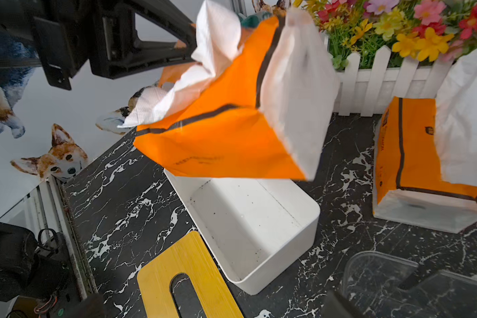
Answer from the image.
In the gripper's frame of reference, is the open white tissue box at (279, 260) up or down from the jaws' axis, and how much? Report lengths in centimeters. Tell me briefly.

Move the gripper 11.6 cm down.

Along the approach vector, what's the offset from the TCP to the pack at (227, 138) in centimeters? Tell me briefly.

Roughly 9.5 cm.

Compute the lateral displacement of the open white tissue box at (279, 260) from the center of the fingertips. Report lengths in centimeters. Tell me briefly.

7.5 cm right, roughly.

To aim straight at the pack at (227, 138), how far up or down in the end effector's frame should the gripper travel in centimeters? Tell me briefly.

Shift 3.7 cm up to line up.

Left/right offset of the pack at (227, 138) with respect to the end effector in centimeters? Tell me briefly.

Close to 0.7 cm right.

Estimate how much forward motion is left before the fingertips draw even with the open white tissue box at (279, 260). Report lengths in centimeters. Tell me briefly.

I'd say 13.6 cm.

